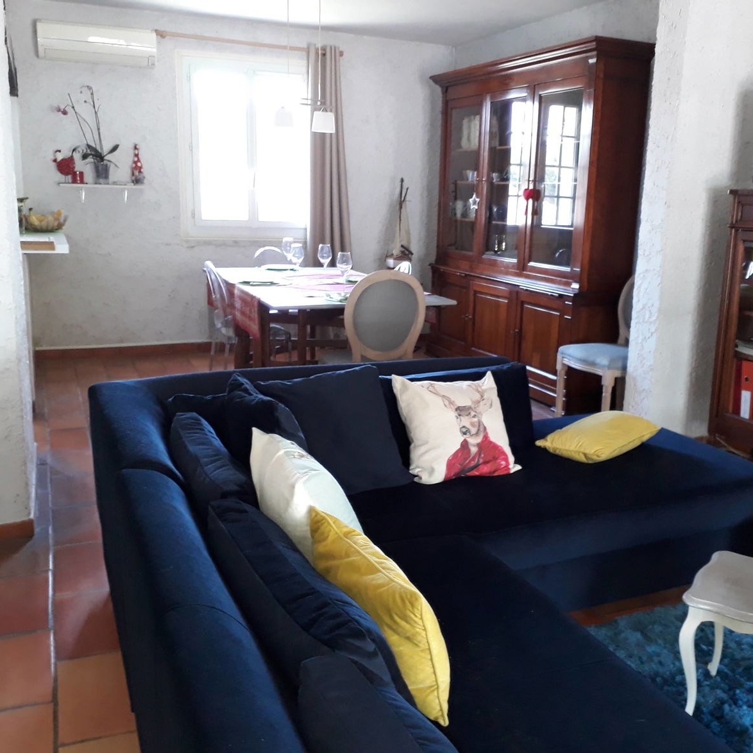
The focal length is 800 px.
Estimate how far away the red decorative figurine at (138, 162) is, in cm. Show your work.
Edges: (137, 143), (137, 185)
Real size ≈ 30.5 cm
Size in the image = 185 − 143 = 42 px
Distance from the camera = focal length × real size ÷ size in the image = 800 × 30.5 ÷ 42 = 581.0 cm
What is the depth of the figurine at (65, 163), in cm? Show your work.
Edges: (72, 149), (72, 180)
Real size ≈ 22.2 cm
Size in the image = 180 − 149 = 31 px
Distance from the camera = focal length × real size ÷ size in the image = 800 × 22.2 ÷ 31 = 572.9 cm
